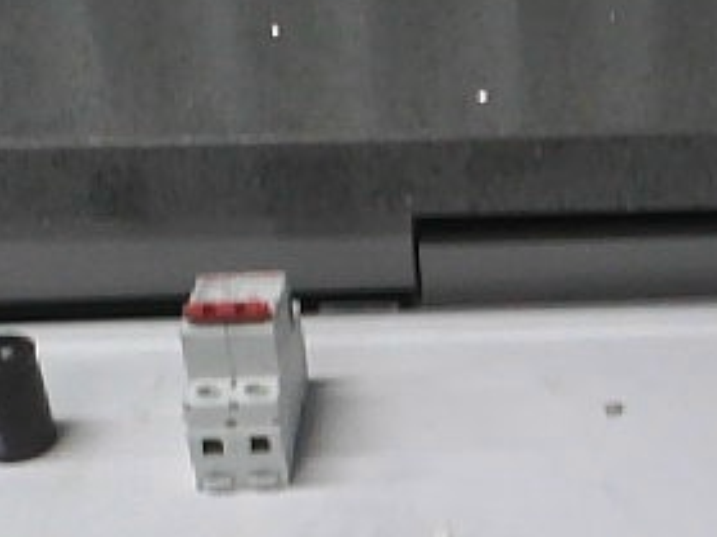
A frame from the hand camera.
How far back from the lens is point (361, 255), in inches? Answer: ~23.9 in
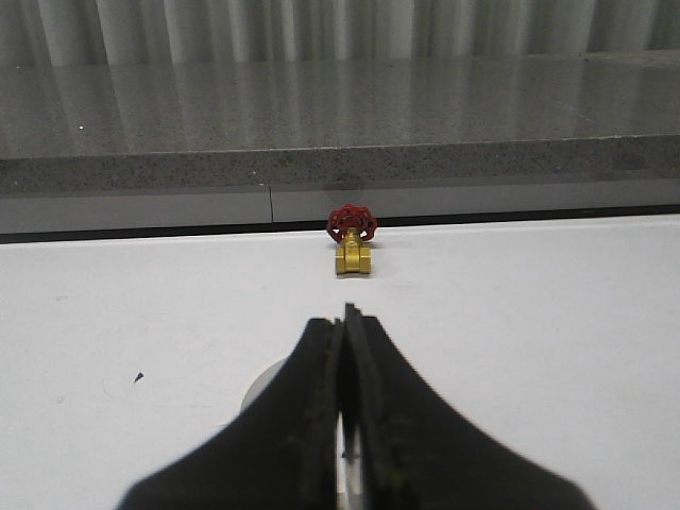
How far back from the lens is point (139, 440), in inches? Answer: ~13.0 in
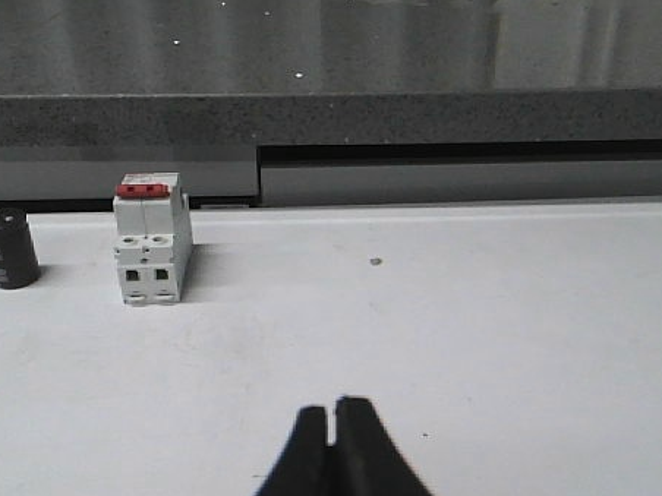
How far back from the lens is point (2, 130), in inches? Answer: ~21.0 in
